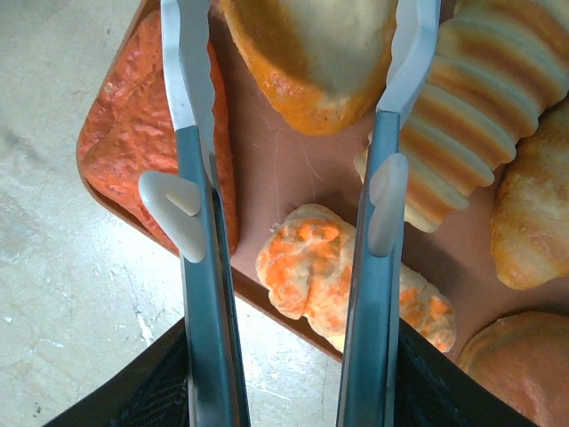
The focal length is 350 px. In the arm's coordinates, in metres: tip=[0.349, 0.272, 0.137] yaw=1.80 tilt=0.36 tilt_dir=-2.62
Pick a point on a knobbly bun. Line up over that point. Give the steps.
Knobbly bun: pixel (338, 268)
Where the gripper would land: (308, 254)
Gap right in the image ≈ 0.015 m
Gap up in the image ≈ -0.007 m
Image right, in the arm's axes = (cos(yaw), sin(yaw)) = (cos(1.80), sin(1.80)) = (-0.227, 0.974)
Image up, in the arm's axes = (-sin(yaw), cos(yaw)) = (-0.974, -0.227)
Move = gap right * image right + gap up * image up = 0.015 * (-0.227, 0.974) + (-0.007) * (-0.974, -0.227) = (0.003, 0.016) m
Target = tip + move = (0.349, 0.272) + (0.003, 0.016) = (0.352, 0.288) m
Distance to move = sqrt(0.003^2 + 0.016^2) = 0.016 m
Lined up before moving (within 0.02 m)? 0.016 < 0.02, so yes
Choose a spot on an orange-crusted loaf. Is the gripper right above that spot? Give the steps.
Orange-crusted loaf: pixel (311, 62)
Where the gripper would land: (308, 254)
Gap right in the image ≈ 0.003 m
Gap up in the image ≈ 0.087 m
Image right, in the arm's axes = (cos(yaw), sin(yaw)) = (cos(1.80), sin(1.80)) = (-0.227, 0.974)
Image up, in the arm's axes = (-sin(yaw), cos(yaw)) = (-0.974, -0.227)
Move = gap right * image right + gap up * image up = 0.003 * (-0.227, 0.974) + 0.087 * (-0.974, -0.227) = (-0.085, -0.017) m
Target = tip + move = (0.349, 0.272) + (-0.085, -0.017) = (0.264, 0.255) m
Distance to move = sqrt((-0.085)^2 + (-0.017)^2) = 0.087 m
Lined up (within 0.02 m)? 0.087 >= 0.02, so no
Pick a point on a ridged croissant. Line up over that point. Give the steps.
Ridged croissant: pixel (480, 99)
Where the gripper would land: (308, 254)
Gap right in the image ≈ 0.077 m
Gap up in the image ≈ 0.073 m
Image right, in the arm's axes = (cos(yaw), sin(yaw)) = (cos(1.80), sin(1.80)) = (-0.227, 0.974)
Image up, in the arm's axes = (-sin(yaw), cos(yaw)) = (-0.974, -0.227)
Move = gap right * image right + gap up * image up = 0.077 * (-0.227, 0.974) + 0.073 * (-0.974, -0.227) = (-0.089, 0.058) m
Target = tip + move = (0.349, 0.272) + (-0.089, 0.058) = (0.260, 0.330) m
Distance to move = sqrt((-0.089)^2 + 0.058^2) = 0.106 m
Lined up before moving (within 0.02 m)? 0.106 >= 0.02, so no
